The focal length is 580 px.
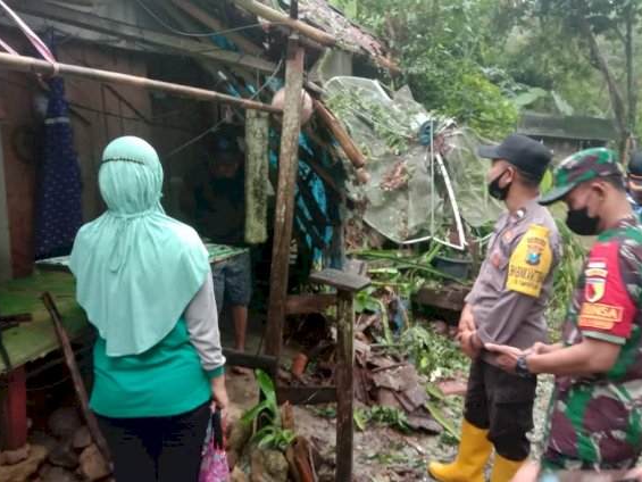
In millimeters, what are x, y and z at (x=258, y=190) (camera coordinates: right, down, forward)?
(-437, -353, 4009)

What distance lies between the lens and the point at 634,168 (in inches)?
174

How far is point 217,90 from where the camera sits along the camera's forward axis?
17.1 feet

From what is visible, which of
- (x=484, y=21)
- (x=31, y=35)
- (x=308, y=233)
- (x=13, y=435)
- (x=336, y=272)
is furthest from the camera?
(x=484, y=21)

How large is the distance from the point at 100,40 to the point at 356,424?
378cm

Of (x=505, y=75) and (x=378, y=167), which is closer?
(x=378, y=167)

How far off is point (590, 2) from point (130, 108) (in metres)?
14.7

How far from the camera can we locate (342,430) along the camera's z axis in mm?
3778

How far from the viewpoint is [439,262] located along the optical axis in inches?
299

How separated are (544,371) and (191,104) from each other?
472 centimetres

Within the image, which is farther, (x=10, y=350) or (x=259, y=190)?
(x=259, y=190)

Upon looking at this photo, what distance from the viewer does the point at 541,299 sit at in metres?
3.03

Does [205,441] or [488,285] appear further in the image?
[488,285]

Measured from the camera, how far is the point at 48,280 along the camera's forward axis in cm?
420

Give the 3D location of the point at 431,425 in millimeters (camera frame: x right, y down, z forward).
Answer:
(903, 1519, 4809)

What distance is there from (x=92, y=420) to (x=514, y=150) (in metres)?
2.62

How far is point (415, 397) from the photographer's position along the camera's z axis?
5.07 meters

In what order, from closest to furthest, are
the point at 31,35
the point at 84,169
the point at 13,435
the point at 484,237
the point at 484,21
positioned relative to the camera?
the point at 31,35 < the point at 13,435 < the point at 84,169 < the point at 484,237 < the point at 484,21

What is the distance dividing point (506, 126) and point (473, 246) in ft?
15.2

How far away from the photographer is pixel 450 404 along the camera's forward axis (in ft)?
17.3

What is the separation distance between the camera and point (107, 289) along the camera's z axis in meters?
2.29

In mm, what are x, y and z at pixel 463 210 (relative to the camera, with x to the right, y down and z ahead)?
(2149, -457, 8901)

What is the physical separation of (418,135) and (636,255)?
302 inches
